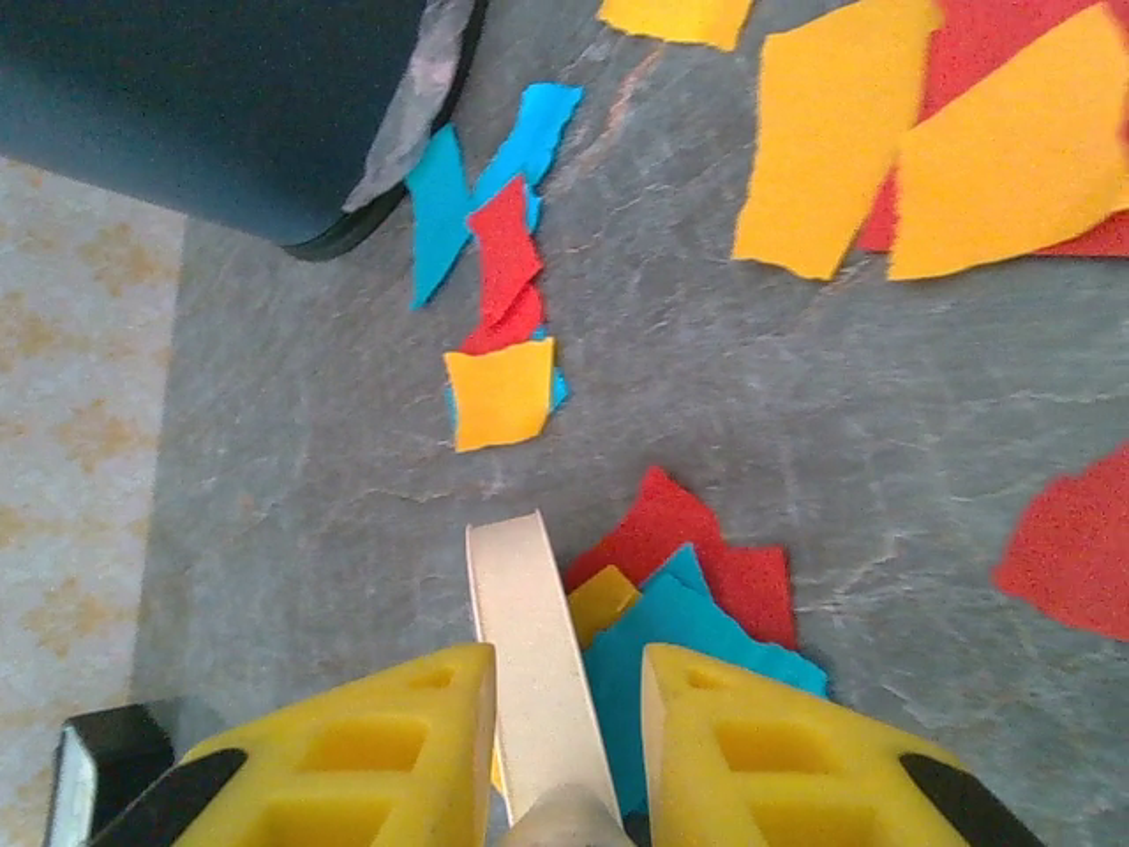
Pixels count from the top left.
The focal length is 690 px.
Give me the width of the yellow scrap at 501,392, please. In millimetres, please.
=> around 37 millimetres
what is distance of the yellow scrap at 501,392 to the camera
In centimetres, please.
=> around 25.7 centimetres
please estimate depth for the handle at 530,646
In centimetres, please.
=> around 16.0 centimetres
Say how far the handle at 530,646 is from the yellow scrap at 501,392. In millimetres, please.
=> around 116 millimetres
